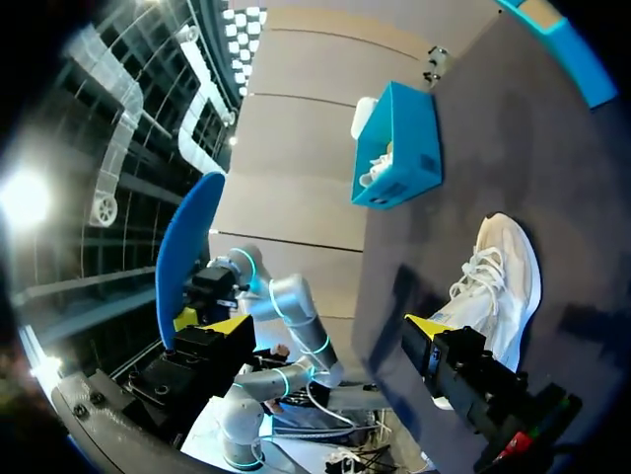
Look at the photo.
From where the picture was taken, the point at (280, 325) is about 6 ft away.
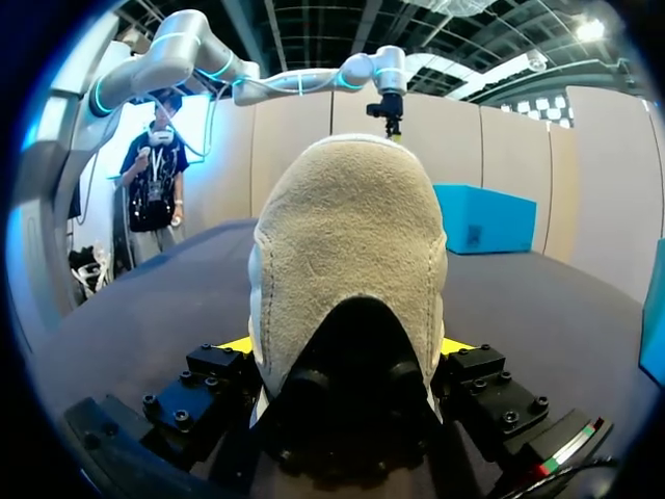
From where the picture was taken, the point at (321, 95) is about 5 ft away.
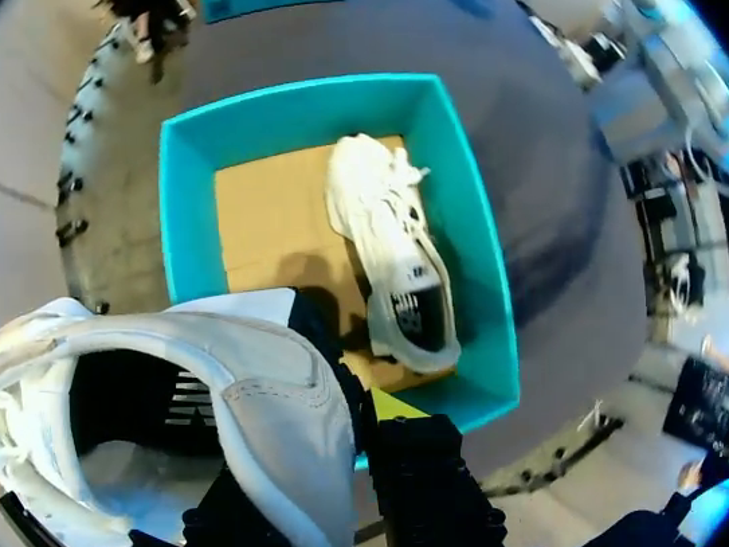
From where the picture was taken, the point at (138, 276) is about 3 ft away.
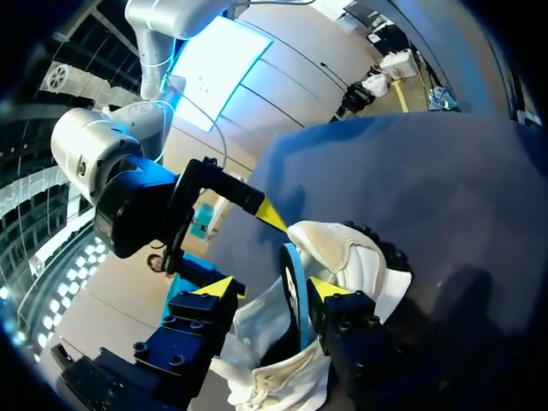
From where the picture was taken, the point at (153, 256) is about 5 ft away.
